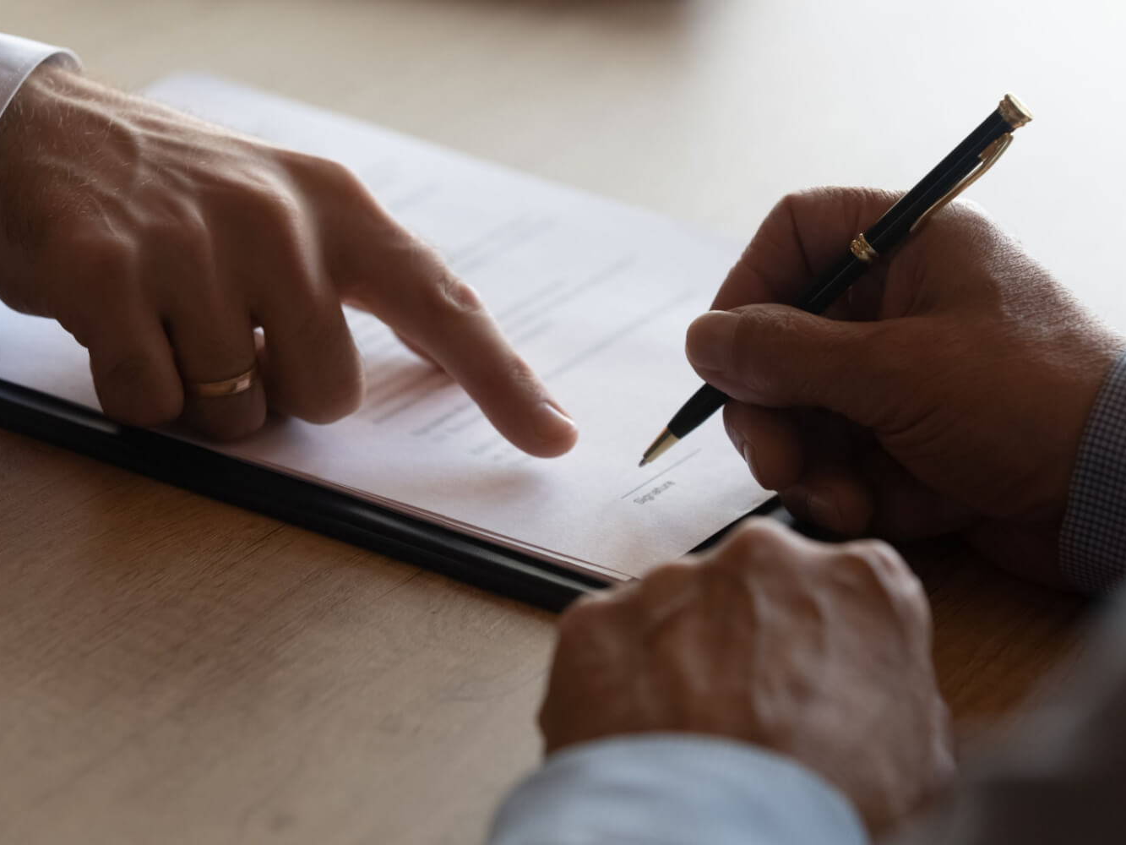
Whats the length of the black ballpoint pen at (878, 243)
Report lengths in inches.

5.1 in

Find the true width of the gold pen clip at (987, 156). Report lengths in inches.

0.2 in

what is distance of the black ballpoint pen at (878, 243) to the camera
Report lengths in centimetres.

50.0 cm

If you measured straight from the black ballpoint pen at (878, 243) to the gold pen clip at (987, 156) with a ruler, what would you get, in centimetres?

3.5 cm

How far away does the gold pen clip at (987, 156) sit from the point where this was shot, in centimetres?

48.6 cm

